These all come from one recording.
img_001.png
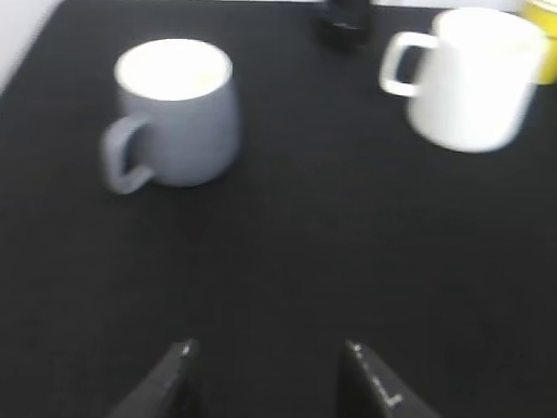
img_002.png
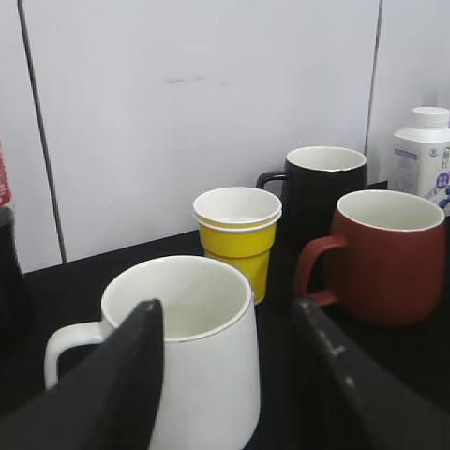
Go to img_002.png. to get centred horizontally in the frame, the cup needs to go left.
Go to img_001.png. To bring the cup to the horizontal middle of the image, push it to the right.
